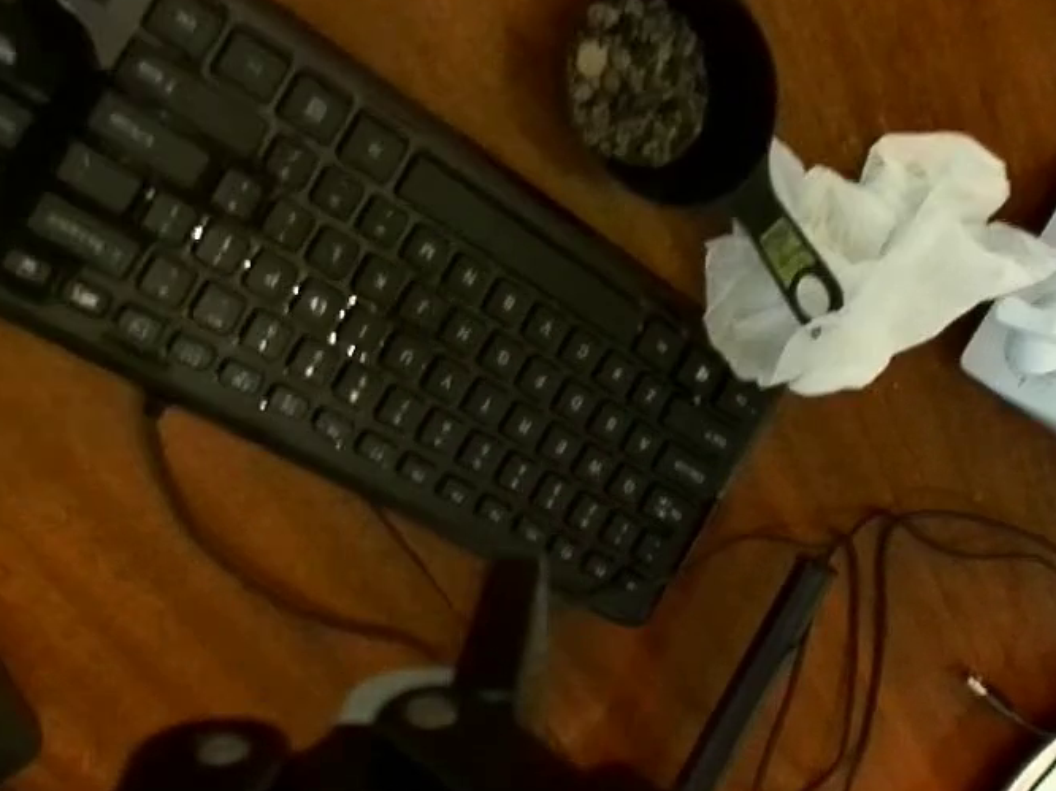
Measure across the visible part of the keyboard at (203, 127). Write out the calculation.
True size ≈ 13.2 cm
Endpoints: (88, 358), (266, 2)
Size in the image = sqrt((266 - 88)^2 + (358 - 2)^2) = 398 px
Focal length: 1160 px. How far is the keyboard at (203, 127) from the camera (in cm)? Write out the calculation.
Distance = focal length * true size / size in the image = 1160 * 13.2 / 398 = 38.5 cm
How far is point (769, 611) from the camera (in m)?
0.53
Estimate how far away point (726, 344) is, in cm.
48.4
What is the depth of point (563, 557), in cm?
48.9
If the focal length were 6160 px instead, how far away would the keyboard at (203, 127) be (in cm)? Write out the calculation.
Distance = focal length * true size / size in the image = 6160 * 13.2 / 398 = 204.3 cm
